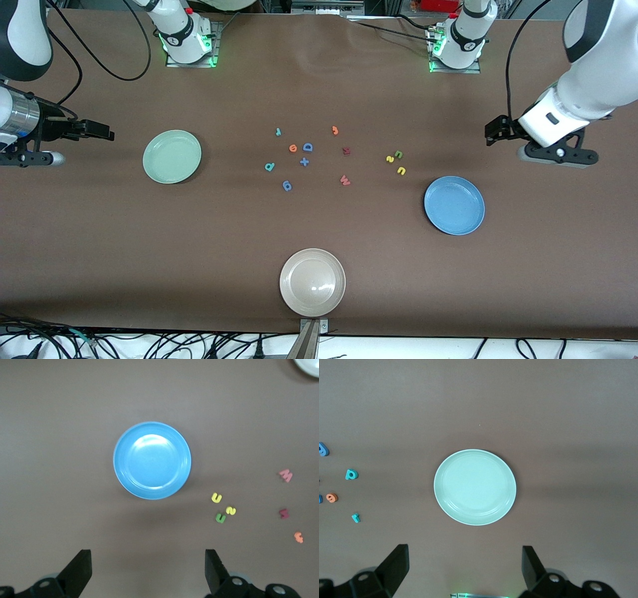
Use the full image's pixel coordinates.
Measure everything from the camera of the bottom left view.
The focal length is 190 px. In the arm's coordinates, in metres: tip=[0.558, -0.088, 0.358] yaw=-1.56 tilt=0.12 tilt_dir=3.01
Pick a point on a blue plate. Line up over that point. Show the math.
Blue plate: pixel (152, 459)
Where the gripper would land: (159, 476)
Gap right in the picture ≈ -0.018 m
Gap up in the picture ≈ 0.043 m
Picture right, in the arm's axes = (cos(yaw), sin(yaw)) = (cos(-1.56), sin(-1.56)) = (0.011, -1.000)
Picture up, in the arm's axes = (-sin(yaw), cos(yaw)) = (1.000, 0.011)
Move = gap right × picture right + gap up × picture up = -0.018 × (0.011, -1.000) + 0.043 × (1.000, 0.011) = (0.043, 0.018) m
New position = tip + move = (0.558, -0.088) + (0.043, 0.018) = (0.601, -0.070) m
Length of the move = √(0.043² + 0.018²) = 0.047 m
Already lined up (within 0.02 m)? 0.047 ≥ 0.02, so no
